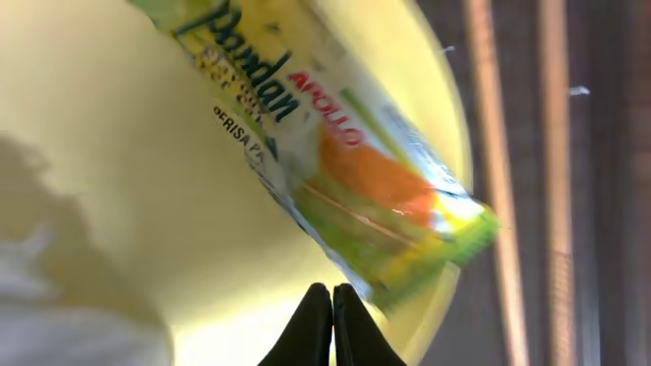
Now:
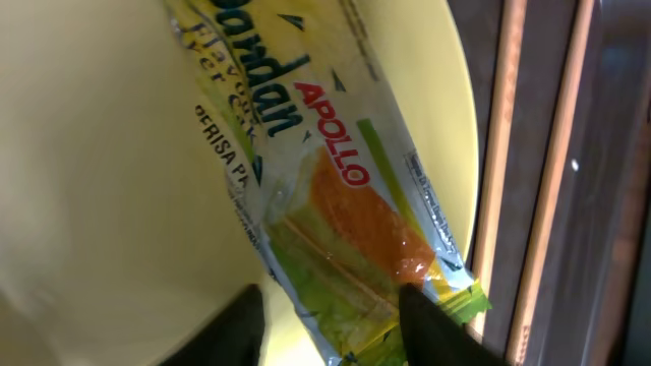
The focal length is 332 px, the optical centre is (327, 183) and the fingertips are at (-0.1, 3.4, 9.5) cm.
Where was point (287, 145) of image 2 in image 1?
[292, 126]
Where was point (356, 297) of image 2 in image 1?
[376, 238]
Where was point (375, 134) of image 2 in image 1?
[358, 98]
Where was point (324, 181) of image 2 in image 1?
[328, 148]
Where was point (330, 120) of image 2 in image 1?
[320, 97]
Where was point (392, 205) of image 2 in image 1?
[389, 155]
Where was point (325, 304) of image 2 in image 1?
[351, 246]
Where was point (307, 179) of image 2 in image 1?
[315, 149]
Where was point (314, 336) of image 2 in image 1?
[345, 271]
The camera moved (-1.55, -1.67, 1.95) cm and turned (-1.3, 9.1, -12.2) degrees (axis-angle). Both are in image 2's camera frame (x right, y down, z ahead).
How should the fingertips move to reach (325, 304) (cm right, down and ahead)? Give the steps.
Match in image 1: (351, 246)
Lens distortion: small
With the camera's turn undone = (351, 246) rotated by (1.3, -9.1, 12.2) degrees = (285, 237)
Shift in y = 237 - 304 = -67 px
Pixels from centre = 237 - 183 = 54 px
Depth = (focal length × move down - pixels from centre × move ahead) / shift = (332 × (-1.67) - 54 × 1.95) / (-67) = (-554.44 - 105.3) / (-67) = -659.74 / (-67) = 9.8 cm
Right of the camera = (x - centre x) × depth / focal length = (325 - 327) × 9.8 / 332 = -0.1 cm
Down from the camera = (y - centre y) × depth / focal length = (304 - 183) × 9.8 / 332 = 3.6 cm
Offset = (right, down, depth) - fingertips = (-0.1, 3.6, 9.8) - (-0.1, 3.4, 9.5) = (0.0, 0.2, 0.3) cm
Is that point where the fingertips would close? yes
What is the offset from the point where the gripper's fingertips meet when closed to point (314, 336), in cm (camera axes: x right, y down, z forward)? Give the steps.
Match in image 1: (345, 271)
Lens distortion: small
With the camera's turn undone = (345, 271) rotated by (1.3, -9.1, 12.2) degrees = (274, 260)
Shift in y = 260 - 336 = -76 px
Pixels from centre = 260 - 183 = 77 px
Depth = (focal length × move down - pixels from centre × move ahead) / shift = (332 × (-1.67) - 77 × 1.95) / (-76) = (-554.44 - 150.15) / (-76) = -704.59 / (-76) = 9.3 cm
Right of the camera = (x - centre x) × depth / focal length = (314 - 327) × 9.3 / 332 = -0.4 cm
Down from the camera = (y - centre y) × depth / focal length = (336 - 183) × 9.3 / 332 = 4.3 cm
Offset = (right, down, depth) - fingertips = (-0.4, 4.3, 9.3) - (-0.1, 3.4, 9.5) = (-0.3, 0.9, -0.2) cm
Is that point where the fingertips would close? yes
